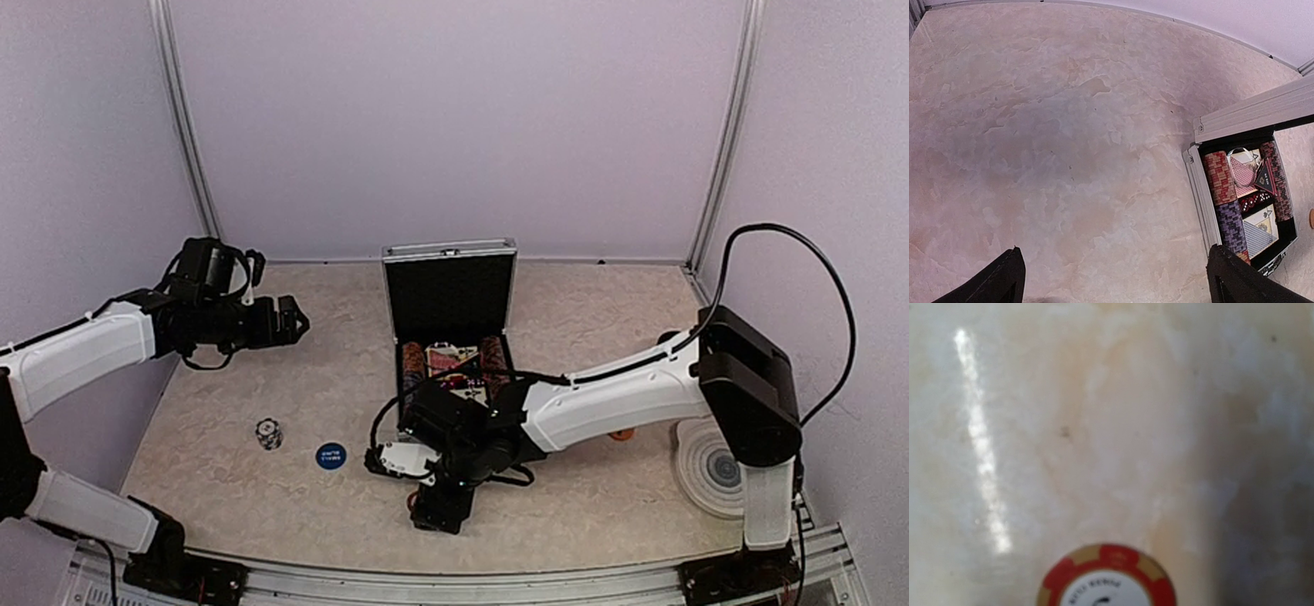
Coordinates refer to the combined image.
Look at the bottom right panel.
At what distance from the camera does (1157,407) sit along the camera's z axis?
0.095m

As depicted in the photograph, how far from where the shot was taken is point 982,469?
9.5 cm

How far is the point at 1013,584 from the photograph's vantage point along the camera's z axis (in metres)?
0.095

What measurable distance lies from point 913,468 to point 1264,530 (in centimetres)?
10.6

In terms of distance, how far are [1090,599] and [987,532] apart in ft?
0.117

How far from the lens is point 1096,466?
0.095m

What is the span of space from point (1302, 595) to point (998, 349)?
119mm

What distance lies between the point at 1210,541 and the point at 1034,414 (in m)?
0.062

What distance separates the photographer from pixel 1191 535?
0.095 meters

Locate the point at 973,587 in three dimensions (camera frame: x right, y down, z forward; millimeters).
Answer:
(-41, 40, 94)

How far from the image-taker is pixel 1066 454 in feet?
0.311

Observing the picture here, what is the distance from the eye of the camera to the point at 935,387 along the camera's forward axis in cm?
9.4

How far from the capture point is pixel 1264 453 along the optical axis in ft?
0.312

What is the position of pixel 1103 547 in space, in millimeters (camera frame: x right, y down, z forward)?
(-2, 26, 94)
